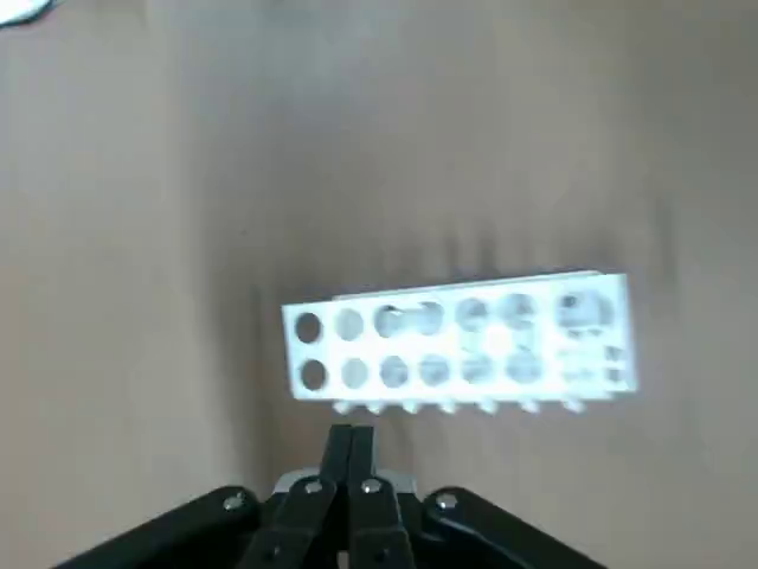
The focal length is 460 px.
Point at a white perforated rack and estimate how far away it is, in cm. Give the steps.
Position in the image: (530, 340)
Opposite edges: (289, 369), (631, 336)
Span in pixels = √((631 - 289)² + (369 - 336)²) = 344 px
Physical span ≈ 22.2 cm
Distance from the camera = focal length × physical span / span in pixels = 460 × 22.2 / 344 = 29.7 cm
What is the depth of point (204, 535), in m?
0.09
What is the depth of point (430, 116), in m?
0.38
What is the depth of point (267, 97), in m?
0.43
